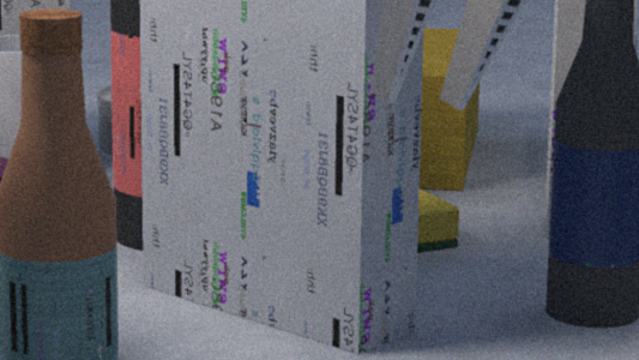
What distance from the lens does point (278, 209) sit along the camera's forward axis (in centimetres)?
107.7

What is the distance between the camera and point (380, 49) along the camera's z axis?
90.0 centimetres

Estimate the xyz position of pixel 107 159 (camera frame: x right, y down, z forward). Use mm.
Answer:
(-184, -18, 1513)

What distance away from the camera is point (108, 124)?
4.990 feet

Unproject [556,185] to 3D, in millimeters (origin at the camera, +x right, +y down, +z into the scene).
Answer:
(150, 3, 1105)

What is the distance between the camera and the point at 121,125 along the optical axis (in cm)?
124.2

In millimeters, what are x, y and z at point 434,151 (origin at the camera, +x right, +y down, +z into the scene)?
(93, -23, 1419)

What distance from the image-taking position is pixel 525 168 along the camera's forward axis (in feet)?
4.92

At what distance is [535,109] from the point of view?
172.8cm

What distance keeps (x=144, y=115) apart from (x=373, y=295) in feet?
0.67

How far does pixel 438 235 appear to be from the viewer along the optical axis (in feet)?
4.14

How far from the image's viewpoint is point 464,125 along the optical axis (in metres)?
1.41

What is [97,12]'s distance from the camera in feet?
7.42
